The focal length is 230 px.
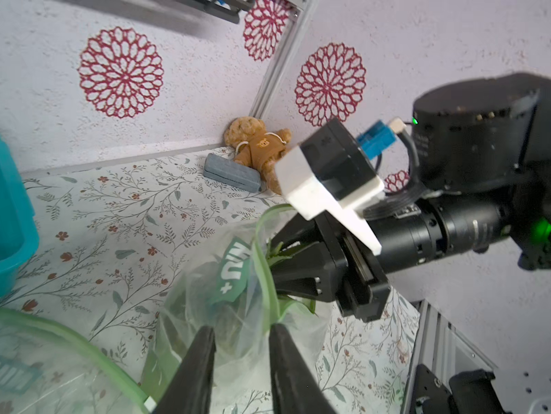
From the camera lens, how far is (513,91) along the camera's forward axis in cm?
15.7

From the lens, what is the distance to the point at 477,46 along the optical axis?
0.514m

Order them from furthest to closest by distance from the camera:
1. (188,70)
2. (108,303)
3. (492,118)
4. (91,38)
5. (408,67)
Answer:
1. (408,67)
2. (188,70)
3. (91,38)
4. (108,303)
5. (492,118)

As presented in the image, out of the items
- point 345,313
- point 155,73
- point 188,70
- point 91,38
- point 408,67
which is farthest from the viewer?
point 408,67

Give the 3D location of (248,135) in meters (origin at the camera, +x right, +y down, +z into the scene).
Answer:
(-0.092, -0.214, 0.731)

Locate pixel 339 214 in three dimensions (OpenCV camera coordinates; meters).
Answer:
(0.037, 0.004, 0.145)

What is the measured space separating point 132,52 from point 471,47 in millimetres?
675

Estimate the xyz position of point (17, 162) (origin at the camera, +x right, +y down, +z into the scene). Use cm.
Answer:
(-47.1, -7.6, 36.6)

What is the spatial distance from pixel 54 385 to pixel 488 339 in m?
0.888

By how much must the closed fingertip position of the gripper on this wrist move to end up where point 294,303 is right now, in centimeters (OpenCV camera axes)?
(2.6, 2.1, 9.1)

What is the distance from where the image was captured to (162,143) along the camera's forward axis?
0.595 metres

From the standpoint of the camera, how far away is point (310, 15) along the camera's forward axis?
66.2cm

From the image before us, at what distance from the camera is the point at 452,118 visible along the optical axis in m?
0.159

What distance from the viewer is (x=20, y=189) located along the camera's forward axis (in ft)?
0.844

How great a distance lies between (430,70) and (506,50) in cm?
11.4

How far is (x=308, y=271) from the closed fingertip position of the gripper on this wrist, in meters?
0.093

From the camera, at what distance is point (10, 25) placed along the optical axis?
270 millimetres

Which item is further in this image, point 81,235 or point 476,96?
point 81,235

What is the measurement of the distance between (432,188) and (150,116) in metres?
0.568

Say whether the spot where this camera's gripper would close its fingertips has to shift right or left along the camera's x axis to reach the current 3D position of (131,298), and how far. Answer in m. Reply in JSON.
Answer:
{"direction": "left", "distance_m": 0.211}

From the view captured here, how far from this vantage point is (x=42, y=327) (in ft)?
0.855

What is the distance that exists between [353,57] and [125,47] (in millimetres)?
549

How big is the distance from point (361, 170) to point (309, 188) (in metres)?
0.028

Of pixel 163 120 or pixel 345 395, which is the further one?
pixel 163 120

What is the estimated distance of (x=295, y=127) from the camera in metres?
0.798

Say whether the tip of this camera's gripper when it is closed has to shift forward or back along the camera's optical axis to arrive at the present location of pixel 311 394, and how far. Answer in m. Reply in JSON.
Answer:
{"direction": "back", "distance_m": 0.032}
